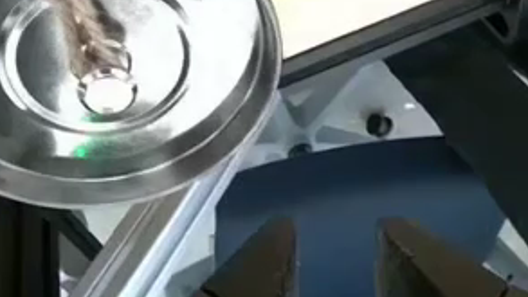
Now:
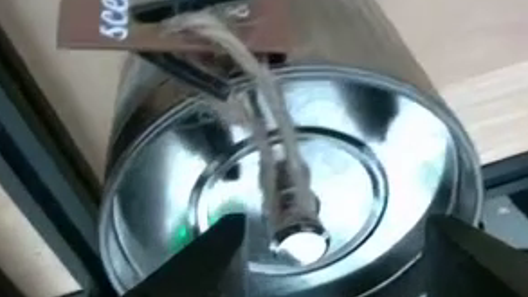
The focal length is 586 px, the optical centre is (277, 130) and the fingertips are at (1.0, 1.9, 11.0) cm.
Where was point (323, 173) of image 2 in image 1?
[124, 22]
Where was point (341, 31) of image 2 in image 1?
out of view
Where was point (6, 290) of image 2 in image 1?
out of view
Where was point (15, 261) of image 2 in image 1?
out of view
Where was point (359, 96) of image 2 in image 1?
out of view
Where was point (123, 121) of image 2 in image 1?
out of view
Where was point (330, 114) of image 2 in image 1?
out of view
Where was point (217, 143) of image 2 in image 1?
out of view
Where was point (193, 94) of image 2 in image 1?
out of view
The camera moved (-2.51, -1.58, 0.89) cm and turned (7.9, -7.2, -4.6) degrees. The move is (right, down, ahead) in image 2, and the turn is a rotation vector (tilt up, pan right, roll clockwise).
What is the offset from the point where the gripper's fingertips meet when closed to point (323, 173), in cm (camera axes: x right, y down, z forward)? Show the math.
Same point in image 1: (124, 22)
Lens distortion: small
Without the rotation = (124, 22) rotated by (-7.9, 7.2, 4.6) degrees = (208, 97)
Parallax in x = 208 - 323 = -115 px
Pixels from centre = 208 - 277 = -69 px
Depth = (focal length · move right - pixels from centre · move ahead) / parallax = (586 · (-2.51) - (-69) · 0.89) / (-115) = (-1470.86 - (-61.41)) / (-115) = -1409.45 / (-115) = 12.3 cm
Right of the camera = (x - centre x) · depth / focal length = (323 - 277) · 12.3 / 586 = 1.0 cm
Down from the camera = (y - centre y) · depth / focal length = (173 - 130) · 12.3 / 586 = 0.9 cm
Offset = (right, down, depth) - fingertips = (1.0, 0.9, 12.3) - (1.0, 1.9, 11.0) = (0.0, -1.0, 1.3) cm
Between the fingers? no
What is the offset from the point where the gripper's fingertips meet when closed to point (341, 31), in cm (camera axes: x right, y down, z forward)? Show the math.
Same point in image 1: out of view, so can't triangulate
Depth ≈ 11.3 cm
Right of the camera = (x - centre x) · depth / focal length = (341 - 277) · 11.3 / 586 = 1.2 cm
Down from the camera = (y - centre y) · depth / focal length = (31 - 130) · 11.3 / 586 = -1.9 cm
Offset = (right, down, depth) - fingertips = (1.2, -1.9, 11.3) - (1.0, 1.9, 11.0) = (0.2, -3.8, 0.3) cm
Between the fingers? no
